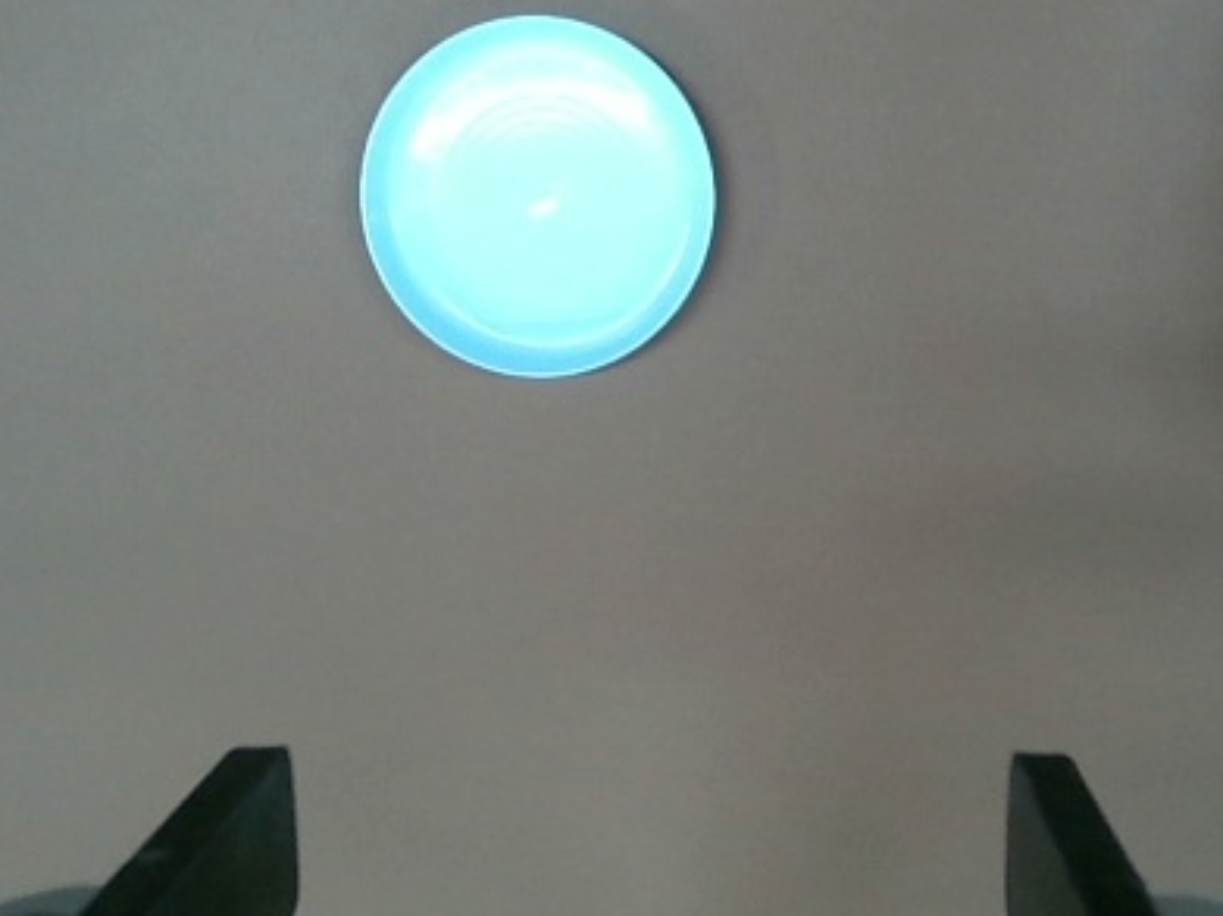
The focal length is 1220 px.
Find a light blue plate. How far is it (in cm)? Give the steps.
Position in the image: (539, 179)
Endpoints: (537, 17), (537, 376)
Span in the image = 376 − 17 = 359 px
True span ≈ 18.6 cm
Distance from the camera = focal length × true span / span in the image = 1220 × 18.6 / 359 = 63.2 cm
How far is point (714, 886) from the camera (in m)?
0.69
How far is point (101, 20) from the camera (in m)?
0.64
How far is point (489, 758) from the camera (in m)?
0.69
